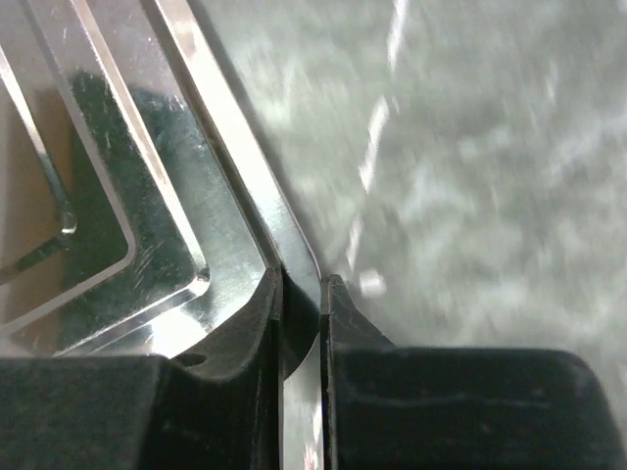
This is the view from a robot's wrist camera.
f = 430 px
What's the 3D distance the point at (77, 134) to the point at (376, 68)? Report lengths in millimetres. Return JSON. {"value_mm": 118}
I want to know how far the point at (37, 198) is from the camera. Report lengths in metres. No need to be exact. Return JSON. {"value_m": 0.17}
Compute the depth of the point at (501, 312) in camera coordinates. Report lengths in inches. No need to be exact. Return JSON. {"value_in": 5}
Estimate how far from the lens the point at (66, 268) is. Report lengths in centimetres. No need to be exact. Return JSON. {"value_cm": 16}
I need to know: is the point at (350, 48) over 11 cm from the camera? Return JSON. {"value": true}
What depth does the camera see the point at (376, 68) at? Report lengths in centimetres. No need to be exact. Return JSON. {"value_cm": 15}
